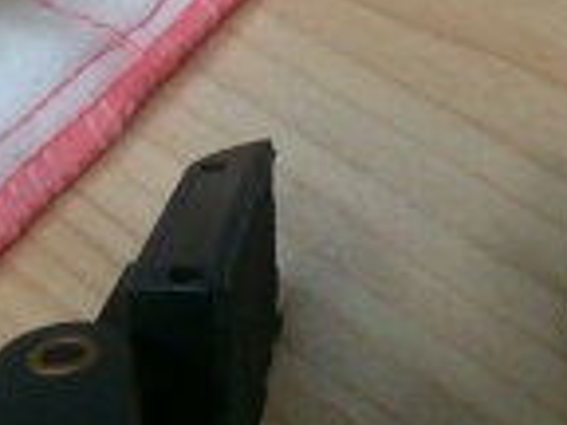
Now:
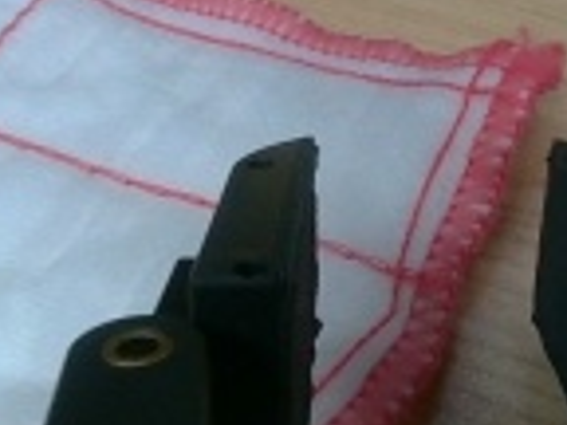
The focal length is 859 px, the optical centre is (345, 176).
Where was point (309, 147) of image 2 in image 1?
on the gripper
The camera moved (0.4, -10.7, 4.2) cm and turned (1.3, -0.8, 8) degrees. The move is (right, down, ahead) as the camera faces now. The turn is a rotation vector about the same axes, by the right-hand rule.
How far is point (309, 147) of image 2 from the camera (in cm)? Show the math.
Same point in image 1: it moves with the camera, so can't triangulate
Depth by eye ≈ 10.1 cm
